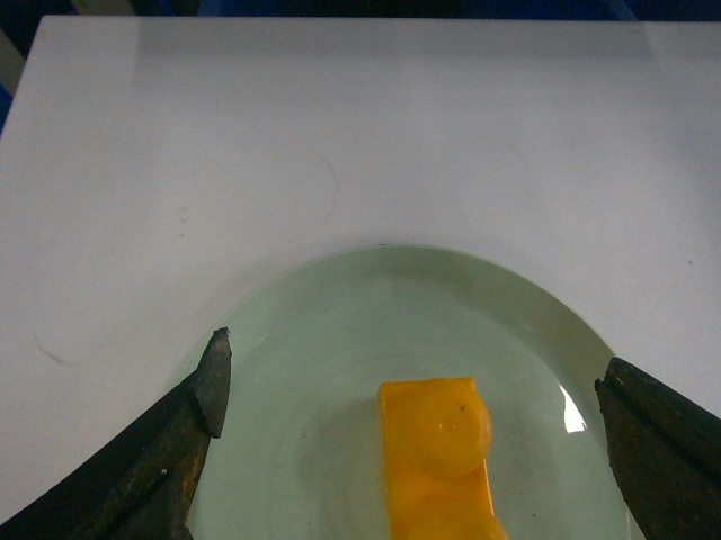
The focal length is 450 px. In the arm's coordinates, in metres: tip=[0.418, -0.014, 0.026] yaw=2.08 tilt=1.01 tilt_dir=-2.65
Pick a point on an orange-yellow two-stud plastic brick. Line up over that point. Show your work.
Orange-yellow two-stud plastic brick: at (439, 461)
Going straight down, the gripper lands at: (402, 406)
Gap right in the image ≈ 0.010 m
Gap up in the image ≈ -0.015 m
Image right, in the arm's axes = (cos(yaw), sin(yaw)) = (cos(2.08), sin(2.08)) = (-0.487, 0.873)
Image up, in the arm's axes = (-sin(yaw), cos(yaw)) = (-0.873, -0.487)
Move = gap right · image right + gap up · image up = 0.010 · (-0.487, 0.873) + (-0.015) · (-0.873, -0.487) = (0.008, 0.016) m
New position = tip + move = (0.418, -0.014) + (0.008, 0.016) = (0.426, 0.002) m
Distance to move = √(0.008² + 0.016²) = 0.018 m
Already lined up (within 0.02 m)? 0.018 < 0.02, so yes
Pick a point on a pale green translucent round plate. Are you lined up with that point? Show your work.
Pale green translucent round plate: at (339, 326)
Going straight down, the gripper lands at: (402, 406)
Gap right in the image ≈ -0.020 m
Gap up in the image ≈ 0.043 m
Image right, in the arm's axes = (cos(yaw), sin(yaw)) = (cos(2.08), sin(2.08)) = (-0.487, 0.873)
Image up, in the arm's axes = (-sin(yaw), cos(yaw)) = (-0.873, -0.487)
Move = gap right · image right + gap up · image up = -0.020 · (-0.487, 0.873) + 0.043 · (-0.873, -0.487) = (-0.028, -0.038) m
New position = tip + move = (0.418, -0.014) + (-0.028, -0.038) = (0.390, -0.052) m
Distance to move = √((-0.028)² + (-0.038)²) = 0.047 m
Lined up (within 0.02 m)? 0.047 ≥ 0.02, so no
